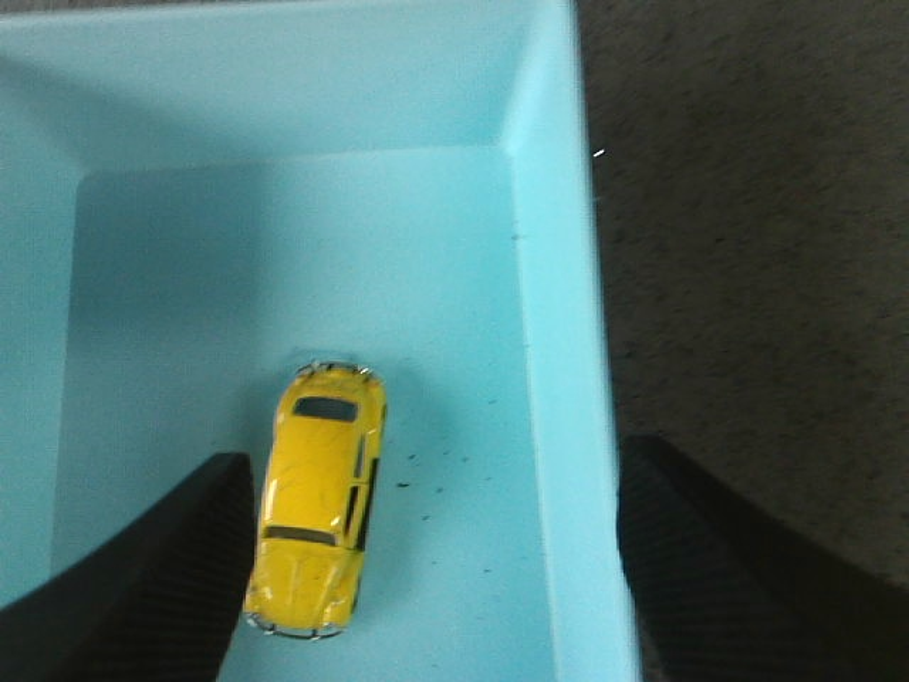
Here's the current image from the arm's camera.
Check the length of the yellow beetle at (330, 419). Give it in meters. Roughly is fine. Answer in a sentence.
The longest side of the yellow beetle at (330, 419) is approximately 0.12 m.
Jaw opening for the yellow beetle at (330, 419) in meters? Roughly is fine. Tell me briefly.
The yellow beetle at (330, 419) has a width of 0.04 m.
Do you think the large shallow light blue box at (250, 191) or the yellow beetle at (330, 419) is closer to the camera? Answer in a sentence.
Between the yellow beetle at (330, 419) and the large shallow light blue box at (250, 191), the nearer to the camera turns out to be the yellow beetle.
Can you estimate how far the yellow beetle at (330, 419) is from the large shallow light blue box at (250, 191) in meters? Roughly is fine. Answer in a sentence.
The large shallow light blue box at (250, 191) and the yellow beetle at (330, 419) sit about 0.13 m from each other.
